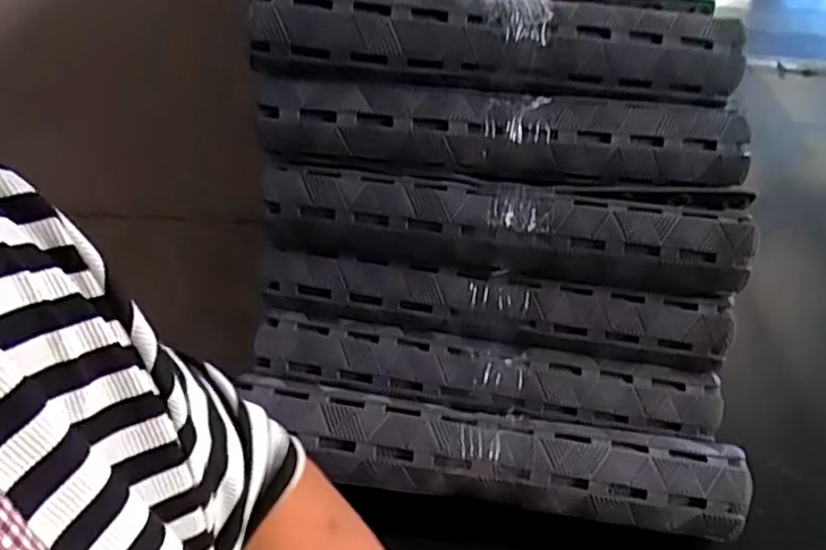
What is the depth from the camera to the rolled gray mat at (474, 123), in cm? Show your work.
Opposite edges: (258, 117), (750, 153)
Physical span across the line of sight ≈ 40.3 cm
Span in the image = √((750 − 258)² + (153 − 117)²) = 493 px
Focal length ≈ 690 px
Distance from the camera = focal length × physical span / span in the image = 690 × 40.3 / 493 = 56.4 cm
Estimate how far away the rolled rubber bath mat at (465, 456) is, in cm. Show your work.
Opposite edges: (245, 397), (750, 472)
Physical span across the line of sight ≈ 39.8 cm
Span in the image = √((750 − 245)² + (472 − 397)²) = 511 px
Distance from the camera = focal length × physical span / span in the image = 690 × 39.8 / 511 = 53.7 cm
